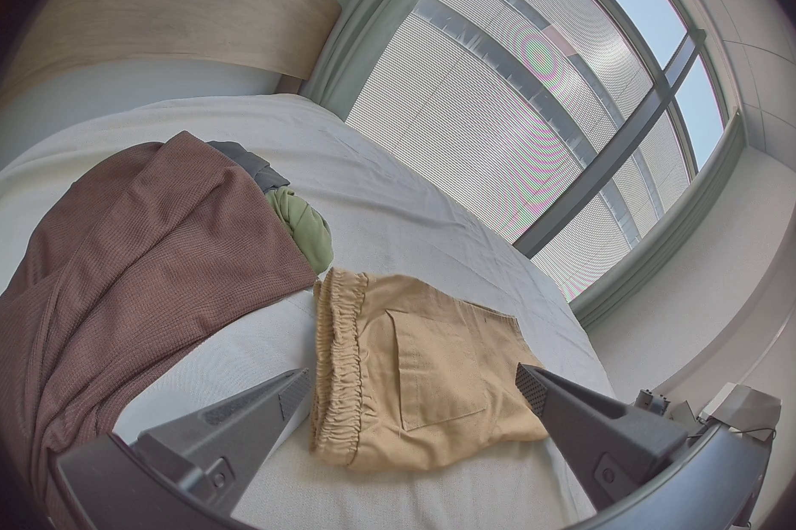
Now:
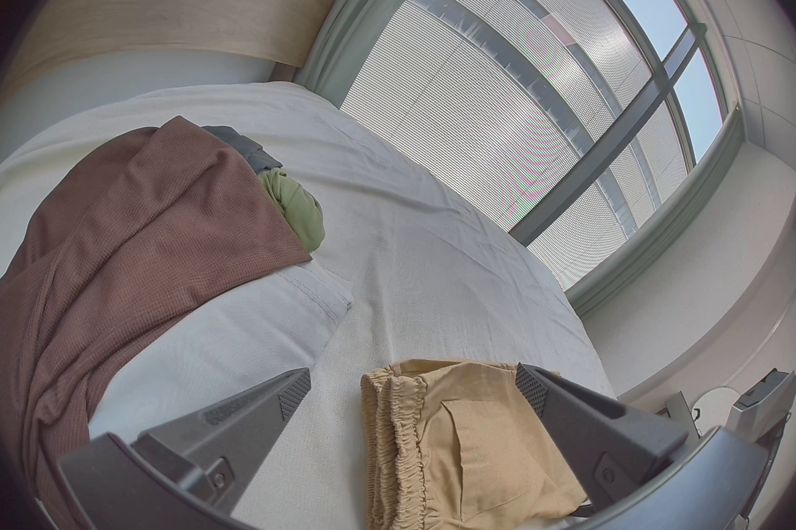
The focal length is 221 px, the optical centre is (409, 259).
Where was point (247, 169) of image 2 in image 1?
[254, 188]
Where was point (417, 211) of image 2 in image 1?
[423, 227]
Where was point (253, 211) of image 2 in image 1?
[261, 233]
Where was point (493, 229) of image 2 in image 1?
[498, 243]
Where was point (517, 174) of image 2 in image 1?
[521, 187]
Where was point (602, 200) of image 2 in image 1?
[605, 210]
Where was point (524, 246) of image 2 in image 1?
[528, 259]
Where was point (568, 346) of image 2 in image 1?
[574, 360]
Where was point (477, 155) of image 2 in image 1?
[481, 168]
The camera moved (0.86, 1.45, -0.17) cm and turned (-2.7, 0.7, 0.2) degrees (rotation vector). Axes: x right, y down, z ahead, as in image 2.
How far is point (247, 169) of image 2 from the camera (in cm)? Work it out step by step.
In image 1: (254, 188)
Lens distortion: too large to triangulate
Depth by eye ≈ 19.9 cm
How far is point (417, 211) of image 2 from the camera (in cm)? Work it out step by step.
In image 1: (423, 227)
Lens distortion: small
Corrected for the turn = (423, 227) rotated by (2.7, -0.7, -0.2) degrees = (420, 216)
Shift in y = 216 − 211 = 5 px, too small to triangulate
Depth by eye ≈ 56.2 cm
